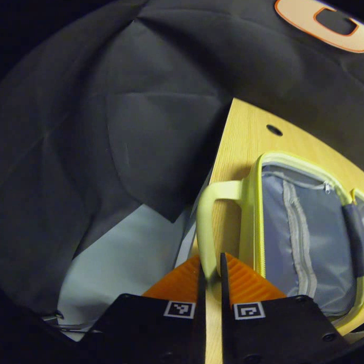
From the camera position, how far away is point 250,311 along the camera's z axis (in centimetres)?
4.9

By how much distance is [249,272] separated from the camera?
91 millimetres

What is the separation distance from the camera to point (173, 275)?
94 millimetres

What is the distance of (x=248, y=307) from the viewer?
0.052 m

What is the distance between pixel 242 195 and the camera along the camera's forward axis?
16.8 cm

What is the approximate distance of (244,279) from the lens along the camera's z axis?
0.085m
